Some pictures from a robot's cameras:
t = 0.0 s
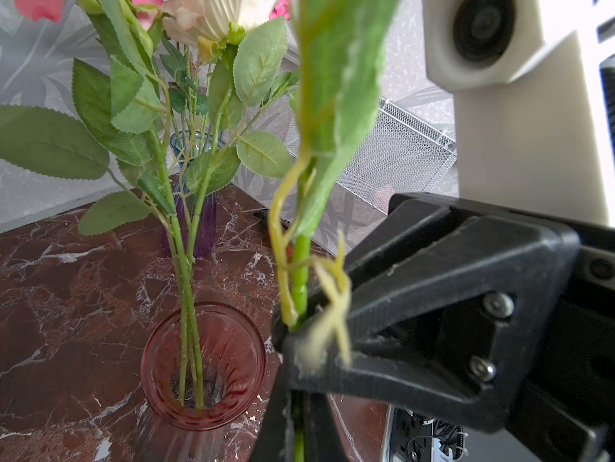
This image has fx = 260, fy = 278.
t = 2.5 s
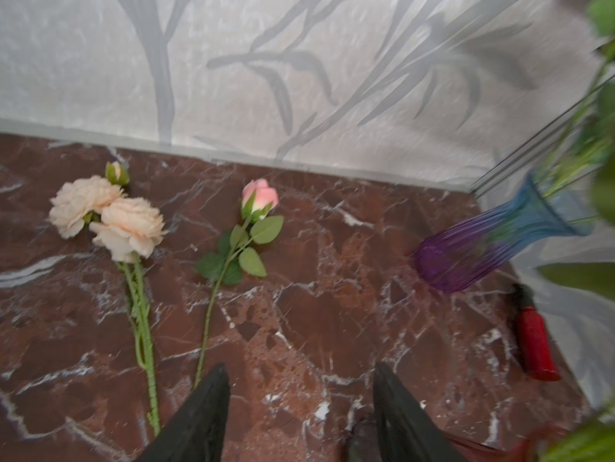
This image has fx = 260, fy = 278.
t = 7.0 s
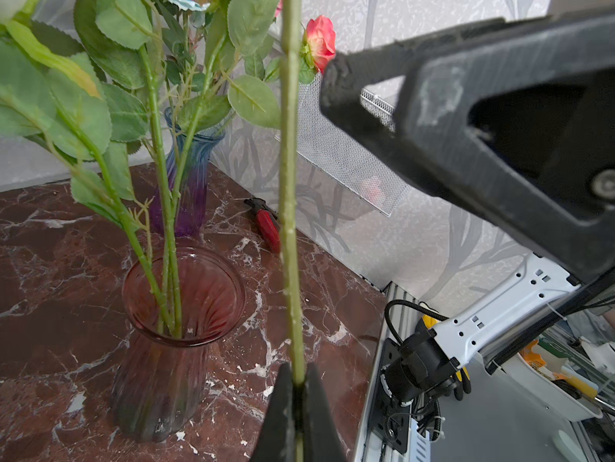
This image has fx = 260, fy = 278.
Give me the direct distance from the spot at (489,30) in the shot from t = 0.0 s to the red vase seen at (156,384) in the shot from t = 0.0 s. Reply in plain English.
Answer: Best guess: 25.6 centimeters.
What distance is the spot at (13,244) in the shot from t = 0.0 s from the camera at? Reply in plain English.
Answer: It's roughly 41.3 centimeters from the lens.
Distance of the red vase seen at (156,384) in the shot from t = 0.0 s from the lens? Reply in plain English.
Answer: 18.9 centimeters, roughly.
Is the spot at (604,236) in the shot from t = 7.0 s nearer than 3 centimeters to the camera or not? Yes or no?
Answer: no
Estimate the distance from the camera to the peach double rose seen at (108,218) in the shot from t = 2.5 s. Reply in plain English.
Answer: Roughly 28.2 centimeters.
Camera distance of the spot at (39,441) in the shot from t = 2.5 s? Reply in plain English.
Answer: The camera is 22.1 centimeters from the spot at (39,441) in the shot from t = 2.5 s.
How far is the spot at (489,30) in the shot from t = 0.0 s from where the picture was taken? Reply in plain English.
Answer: Around 7.5 centimeters.
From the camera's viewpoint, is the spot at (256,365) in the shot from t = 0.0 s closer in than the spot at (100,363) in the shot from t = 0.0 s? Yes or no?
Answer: yes
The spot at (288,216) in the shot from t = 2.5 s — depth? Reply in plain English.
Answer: I'd estimate 44.4 centimeters.
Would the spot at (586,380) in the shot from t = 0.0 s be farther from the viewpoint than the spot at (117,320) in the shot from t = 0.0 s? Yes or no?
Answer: no
